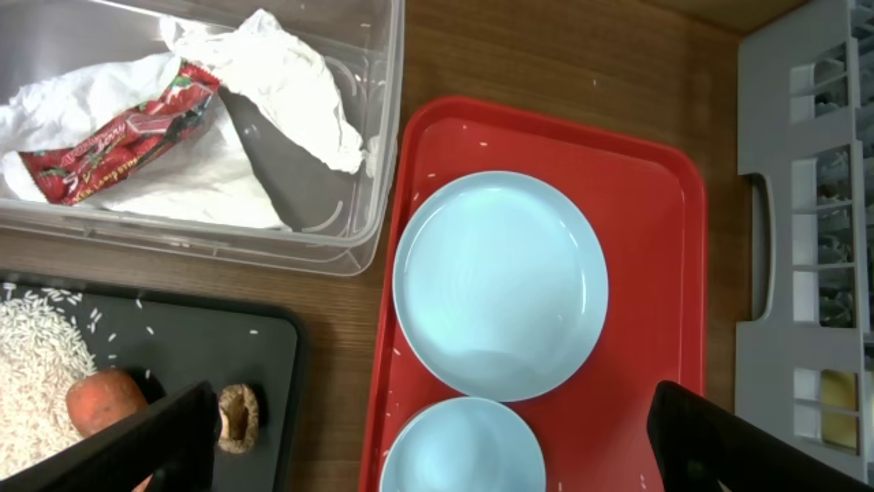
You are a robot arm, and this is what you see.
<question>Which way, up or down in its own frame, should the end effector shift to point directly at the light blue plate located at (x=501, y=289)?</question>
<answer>down</answer>
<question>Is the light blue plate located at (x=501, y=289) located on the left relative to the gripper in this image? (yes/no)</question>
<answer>no</answer>
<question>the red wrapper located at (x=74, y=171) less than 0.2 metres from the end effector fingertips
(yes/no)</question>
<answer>no</answer>
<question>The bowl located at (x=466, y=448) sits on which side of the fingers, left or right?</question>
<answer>right</answer>
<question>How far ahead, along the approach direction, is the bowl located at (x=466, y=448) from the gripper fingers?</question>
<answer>16.8 centimetres</answer>
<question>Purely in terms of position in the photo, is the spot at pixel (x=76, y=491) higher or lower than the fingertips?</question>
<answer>lower</answer>
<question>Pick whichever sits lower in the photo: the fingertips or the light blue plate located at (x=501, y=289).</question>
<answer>the fingertips</answer>
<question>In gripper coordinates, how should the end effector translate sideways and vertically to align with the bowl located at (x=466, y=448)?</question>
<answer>right by 2.2 centimetres and down by 21.9 centimetres</answer>
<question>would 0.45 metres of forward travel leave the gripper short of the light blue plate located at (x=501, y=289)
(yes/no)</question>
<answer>no</answer>
